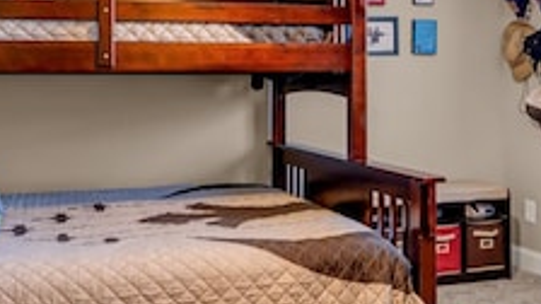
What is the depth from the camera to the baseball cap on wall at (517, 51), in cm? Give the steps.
Edges: (519, 19), (518, 83)
Physical size across the line of sight ≈ 37.2 cm
Apparent size = √((519 − 518)² + (83 − 19)²) = 64 px
Focal length ≈ 770 px
Depth = focal length × physical size ÷ apparent size = 770 × 37.2 ÷ 64 = 447.6 cm
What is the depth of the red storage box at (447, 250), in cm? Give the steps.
Edges: (447, 223), (449, 277)
Physical size across the line of sight ≈ 29.6 cm
Apparent size = √((449 − 447)² + (277 − 223)²) = 54 px
Depth = focal length × physical size ÷ apparent size = 770 × 29.6 ÷ 54 = 422.1 cm
